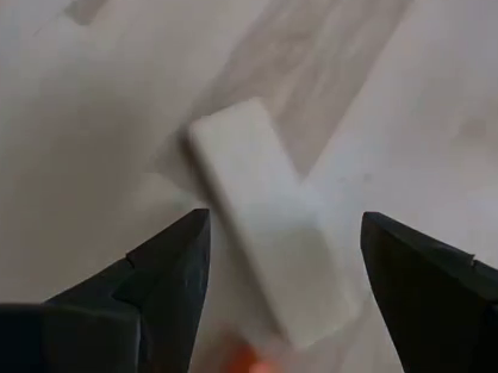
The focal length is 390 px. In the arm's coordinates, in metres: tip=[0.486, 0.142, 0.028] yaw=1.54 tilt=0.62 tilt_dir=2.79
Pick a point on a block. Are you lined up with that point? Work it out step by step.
Block: pixel (267, 224)
Going straight down, the gripper lands at: (270, 231)
Offset right in the picture ≈ -0.001 m
Offset up in the picture ≈ 0.002 m
Picture right, in the arm's axes = (cos(yaw), sin(yaw)) = (cos(1.54), sin(1.54)) = (0.031, 1.000)
Picture up, in the arm's axes = (-sin(yaw), cos(yaw)) = (-1.000, 0.031)
Move = offset right · picture right + offset up · picture up = -0.001 · (0.031, 1.000) + 0.002 · (-1.000, 0.031) = (-0.002, -0.001) m
Target = tip + move = (0.486, 0.142) + (-0.002, -0.001) = (0.484, 0.141) m
Distance to move = √((-0.002)² + (-0.001)²) = 0.002 m
Lined up (within 0.02 m)? 0.002 < 0.02, so yes
